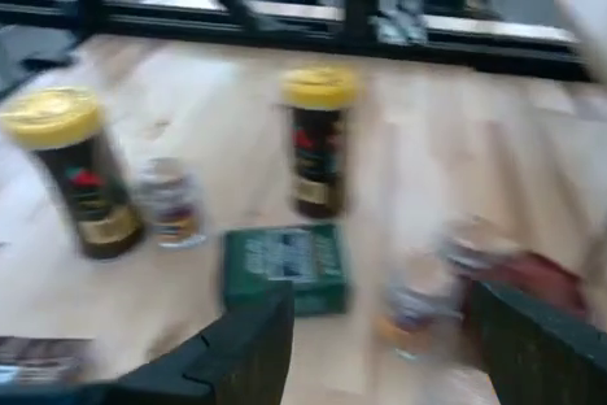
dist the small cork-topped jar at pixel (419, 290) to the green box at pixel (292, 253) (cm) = 8.8
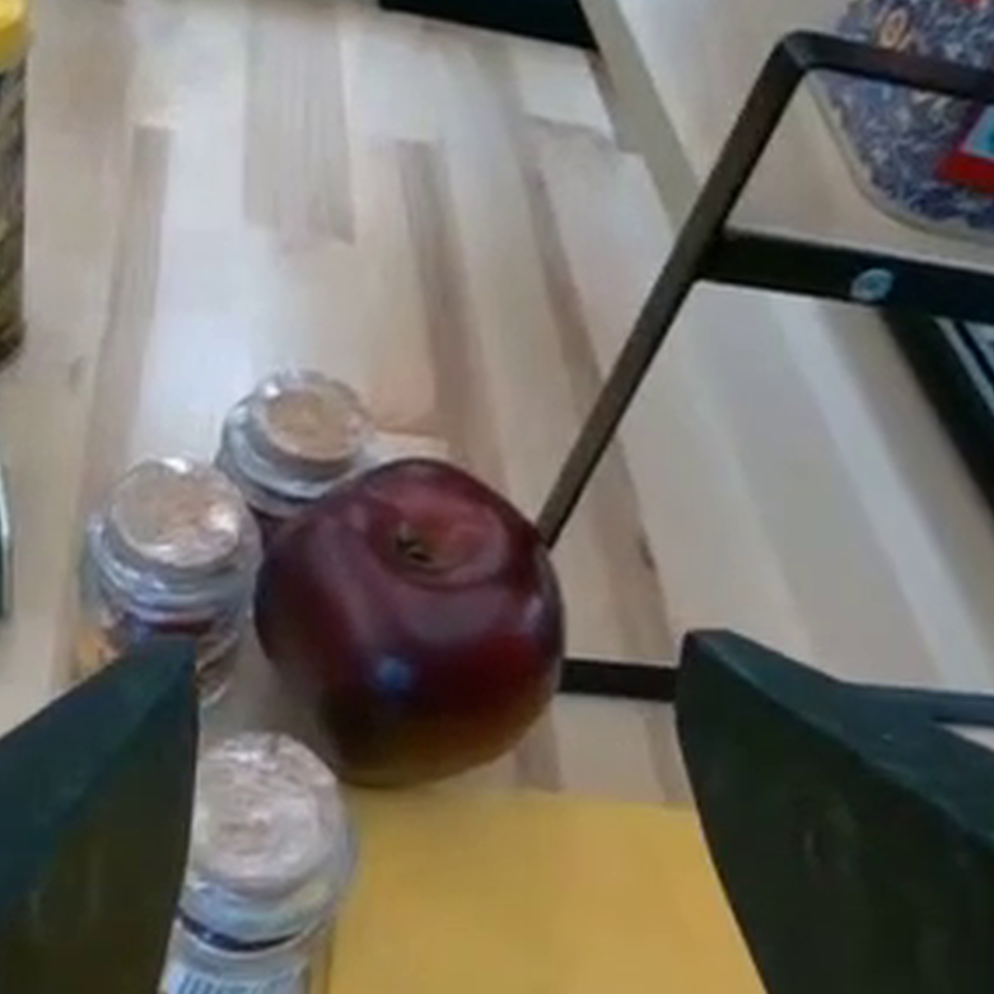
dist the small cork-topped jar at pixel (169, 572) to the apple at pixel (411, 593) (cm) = 5.1
